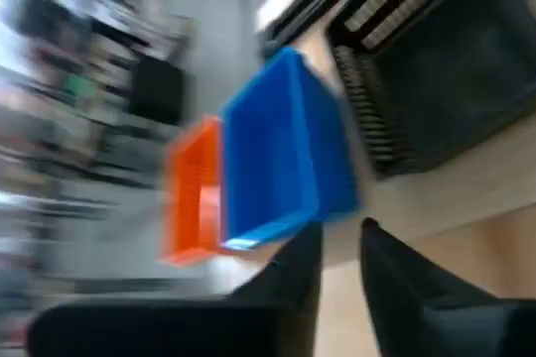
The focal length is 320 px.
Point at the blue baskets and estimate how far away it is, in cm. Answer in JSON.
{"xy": [283, 149], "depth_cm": 34.0}
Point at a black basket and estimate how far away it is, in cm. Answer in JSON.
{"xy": [442, 79], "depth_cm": 23.9}
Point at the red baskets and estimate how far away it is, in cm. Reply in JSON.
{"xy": [194, 188], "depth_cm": 42.8}
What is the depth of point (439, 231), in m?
0.223
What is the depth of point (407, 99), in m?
0.260
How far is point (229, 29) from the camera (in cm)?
266.3
